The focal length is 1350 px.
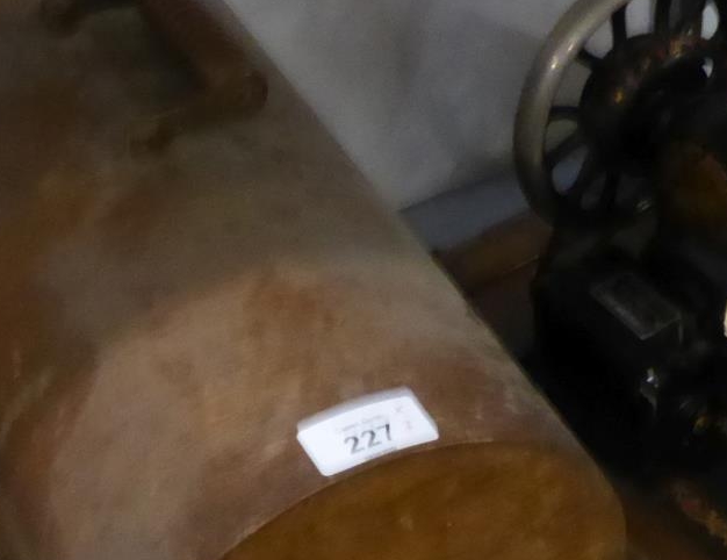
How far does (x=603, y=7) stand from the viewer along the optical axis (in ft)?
2.29

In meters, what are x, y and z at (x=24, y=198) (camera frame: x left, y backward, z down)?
(0.13, -0.53, -0.03)

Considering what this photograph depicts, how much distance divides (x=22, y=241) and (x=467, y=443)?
0.20 meters

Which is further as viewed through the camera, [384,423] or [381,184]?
[381,184]

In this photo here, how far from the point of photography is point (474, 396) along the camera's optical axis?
0.43m

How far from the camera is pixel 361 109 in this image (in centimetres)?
93

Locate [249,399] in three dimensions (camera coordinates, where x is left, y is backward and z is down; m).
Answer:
(0.03, -0.42, 0.04)

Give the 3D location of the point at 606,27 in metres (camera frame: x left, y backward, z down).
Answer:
(-0.17, -0.95, -0.18)

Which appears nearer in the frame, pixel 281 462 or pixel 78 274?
pixel 281 462

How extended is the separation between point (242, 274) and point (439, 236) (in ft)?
1.67

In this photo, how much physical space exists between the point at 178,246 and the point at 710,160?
29 centimetres

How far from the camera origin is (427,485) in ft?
1.34

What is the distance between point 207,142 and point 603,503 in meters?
0.21

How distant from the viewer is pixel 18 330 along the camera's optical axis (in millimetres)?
495

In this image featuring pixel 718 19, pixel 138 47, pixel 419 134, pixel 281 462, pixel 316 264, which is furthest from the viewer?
pixel 419 134

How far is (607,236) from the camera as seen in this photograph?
73cm

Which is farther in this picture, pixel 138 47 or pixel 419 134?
pixel 419 134

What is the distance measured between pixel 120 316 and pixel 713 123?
32 centimetres

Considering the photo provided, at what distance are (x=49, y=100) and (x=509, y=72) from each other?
474 millimetres

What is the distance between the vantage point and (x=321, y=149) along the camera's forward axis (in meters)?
0.56

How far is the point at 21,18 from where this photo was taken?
0.61m

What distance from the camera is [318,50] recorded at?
888mm

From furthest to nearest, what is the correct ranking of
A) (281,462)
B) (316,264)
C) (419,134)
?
(419,134) → (316,264) → (281,462)
